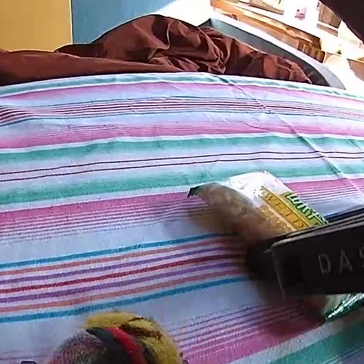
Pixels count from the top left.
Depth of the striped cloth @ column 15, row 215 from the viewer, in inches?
7.0 inches
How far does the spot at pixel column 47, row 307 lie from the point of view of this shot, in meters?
0.136 meters
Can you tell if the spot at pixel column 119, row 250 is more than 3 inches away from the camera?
yes
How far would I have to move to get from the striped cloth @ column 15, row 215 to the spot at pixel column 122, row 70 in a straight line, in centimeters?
27.0 centimeters
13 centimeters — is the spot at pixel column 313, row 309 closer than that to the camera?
no
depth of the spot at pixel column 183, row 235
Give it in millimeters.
190 millimeters
